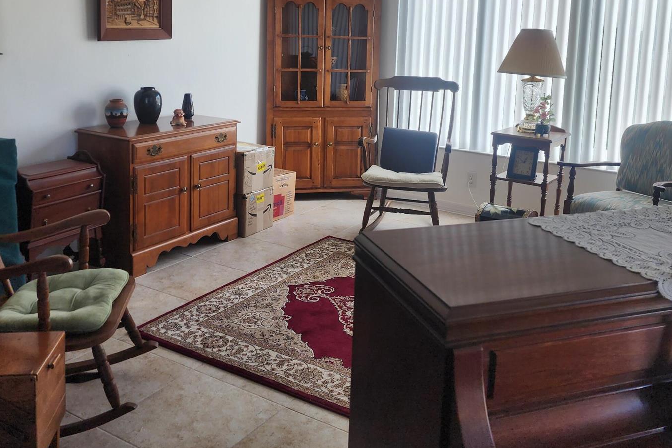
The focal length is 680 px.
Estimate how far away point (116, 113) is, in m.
3.75
